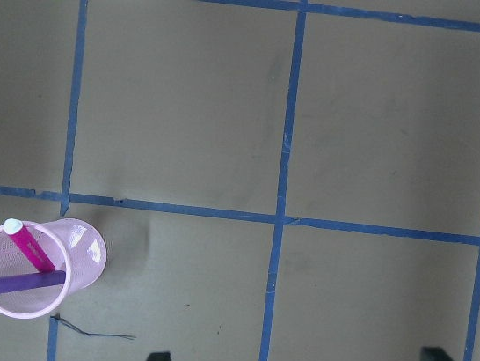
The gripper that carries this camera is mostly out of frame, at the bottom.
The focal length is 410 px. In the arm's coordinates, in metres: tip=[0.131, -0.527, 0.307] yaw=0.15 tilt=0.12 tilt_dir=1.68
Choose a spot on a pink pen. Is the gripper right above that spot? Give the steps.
Pink pen: pixel (13, 226)
Going straight down, the gripper lands at: (273, 264)
Error right in the image ≈ -0.229 m
Error up in the image ≈ 0.052 m
Image right, in the arm's axes = (cos(yaw), sin(yaw)) = (cos(0.15), sin(0.15)) = (0.989, 0.149)
Image up, in the arm's axes = (-sin(yaw), cos(yaw)) = (-0.149, 0.989)
Move = error right × image right + error up × image up = -0.229 × (0.989, 0.149) + 0.052 × (-0.149, 0.989) = (-0.234, 0.017) m
New position = tip + move = (0.131, -0.527) + (-0.234, 0.017) = (-0.103, -0.510) m
Distance to move = √((-0.234)² + 0.017²) = 0.235 m
Lined up (within 0.02 m)? 0.235 ≥ 0.02, so no
